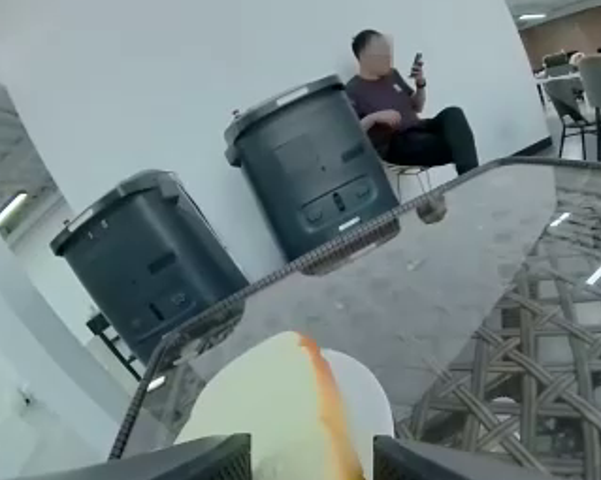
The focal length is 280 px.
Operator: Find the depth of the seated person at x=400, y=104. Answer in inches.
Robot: Roughly 65 in.
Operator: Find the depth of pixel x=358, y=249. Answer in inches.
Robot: Roughly 14 in.
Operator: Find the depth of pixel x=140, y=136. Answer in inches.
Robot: Roughly 64 in.
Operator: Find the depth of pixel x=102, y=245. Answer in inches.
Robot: Roughly 38 in.
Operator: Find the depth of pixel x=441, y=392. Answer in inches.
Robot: Roughly 5 in.
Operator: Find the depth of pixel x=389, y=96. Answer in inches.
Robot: Roughly 64 in.
